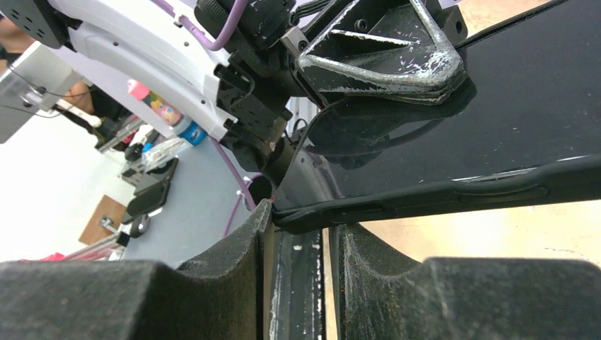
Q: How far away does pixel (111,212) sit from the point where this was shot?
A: 8.8 feet
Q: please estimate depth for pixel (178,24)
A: 0.9 feet
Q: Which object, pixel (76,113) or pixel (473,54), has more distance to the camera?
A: pixel (76,113)
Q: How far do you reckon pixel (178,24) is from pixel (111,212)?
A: 9.5 feet
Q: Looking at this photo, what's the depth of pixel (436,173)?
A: 0.3 feet
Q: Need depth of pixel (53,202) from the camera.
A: 7.7 feet
